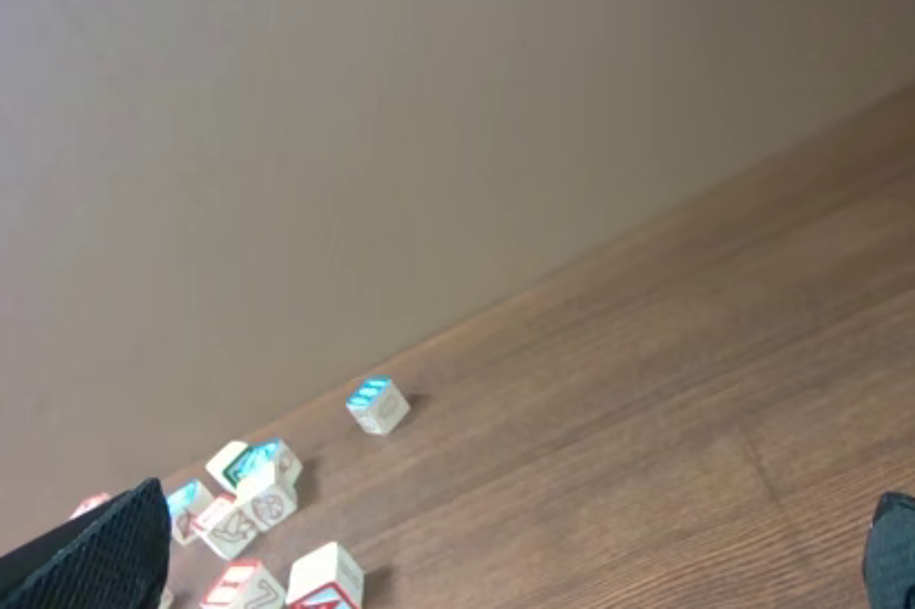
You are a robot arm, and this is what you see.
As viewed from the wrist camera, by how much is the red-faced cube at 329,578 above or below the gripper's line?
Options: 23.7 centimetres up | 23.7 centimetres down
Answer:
23.7 centimetres down
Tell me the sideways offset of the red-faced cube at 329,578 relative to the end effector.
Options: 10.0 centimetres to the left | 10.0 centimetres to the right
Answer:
10.0 centimetres to the left
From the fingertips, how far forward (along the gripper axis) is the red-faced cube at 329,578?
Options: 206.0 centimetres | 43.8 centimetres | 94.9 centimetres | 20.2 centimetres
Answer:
20.2 centimetres
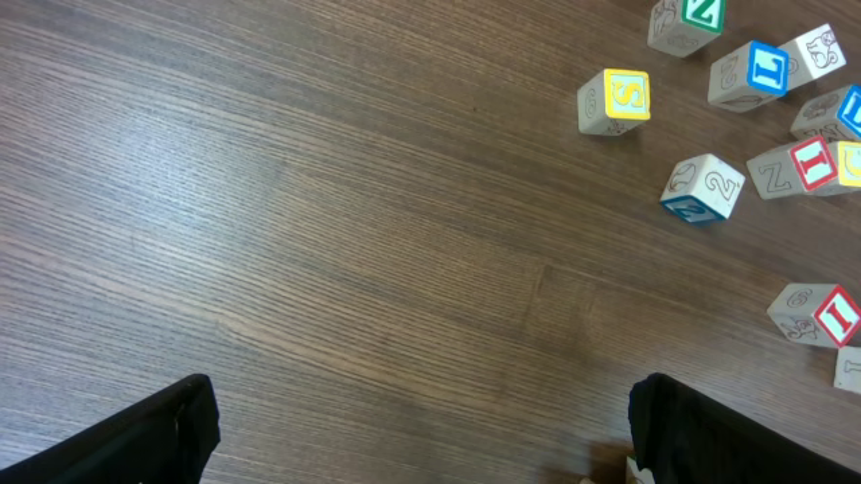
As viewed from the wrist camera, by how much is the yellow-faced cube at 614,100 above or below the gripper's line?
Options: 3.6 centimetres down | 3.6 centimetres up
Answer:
3.6 centimetres up
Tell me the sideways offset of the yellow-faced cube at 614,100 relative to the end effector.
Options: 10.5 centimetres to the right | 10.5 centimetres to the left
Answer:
10.5 centimetres to the right
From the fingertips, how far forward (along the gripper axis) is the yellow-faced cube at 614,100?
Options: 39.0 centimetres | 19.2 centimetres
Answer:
19.2 centimetres
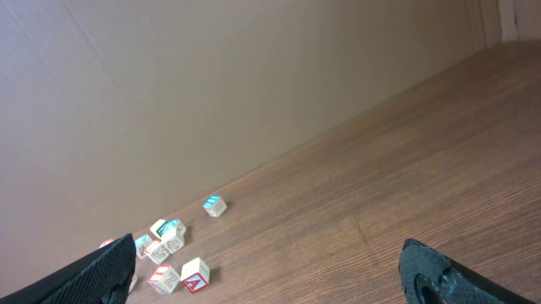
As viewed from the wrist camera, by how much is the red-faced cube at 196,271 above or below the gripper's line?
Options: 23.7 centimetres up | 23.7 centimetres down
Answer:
23.7 centimetres down
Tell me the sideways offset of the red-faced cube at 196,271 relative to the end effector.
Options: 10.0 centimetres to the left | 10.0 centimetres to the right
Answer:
10.0 centimetres to the left
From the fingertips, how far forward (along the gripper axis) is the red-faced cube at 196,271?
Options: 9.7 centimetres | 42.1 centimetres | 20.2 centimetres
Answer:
20.2 centimetres
